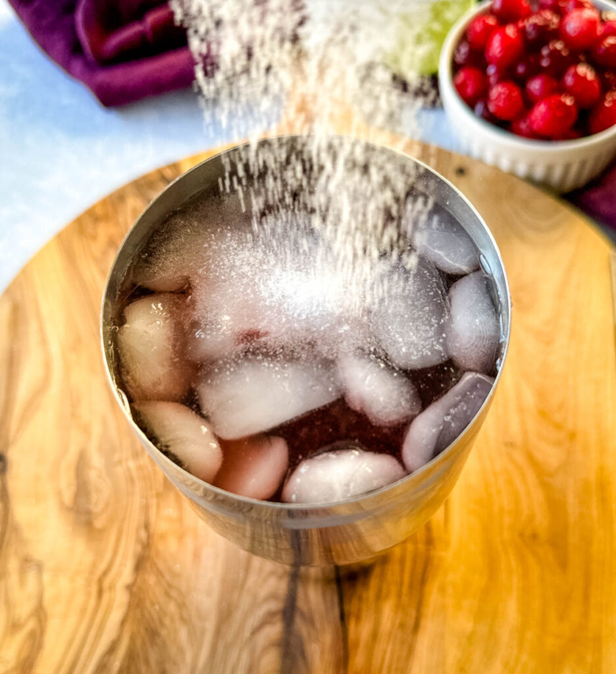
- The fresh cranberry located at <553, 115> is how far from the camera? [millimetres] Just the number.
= 391
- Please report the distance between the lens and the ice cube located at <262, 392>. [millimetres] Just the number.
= 276
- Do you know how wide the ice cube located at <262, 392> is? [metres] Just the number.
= 0.02
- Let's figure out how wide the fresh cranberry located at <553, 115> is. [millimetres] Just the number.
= 14
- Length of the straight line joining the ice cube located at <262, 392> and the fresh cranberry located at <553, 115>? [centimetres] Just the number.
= 18
